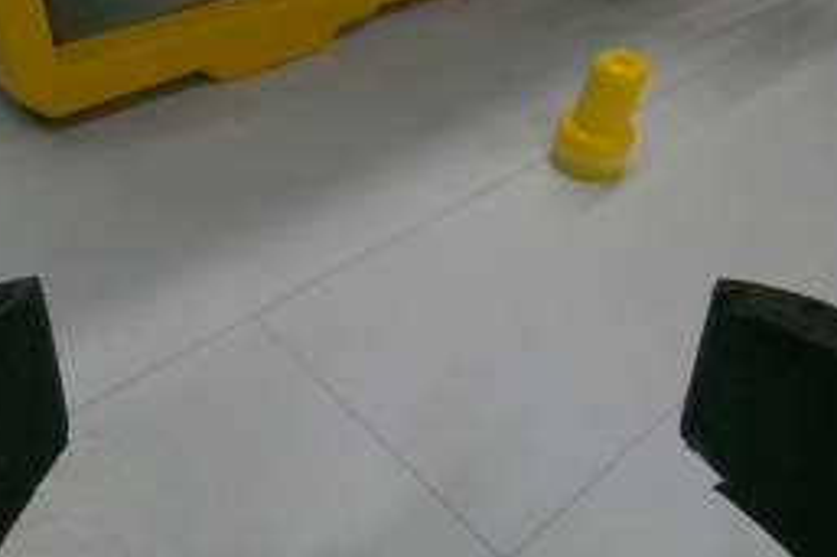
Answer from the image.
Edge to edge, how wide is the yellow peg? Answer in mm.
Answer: 20 mm.
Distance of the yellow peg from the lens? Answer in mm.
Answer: 236 mm.
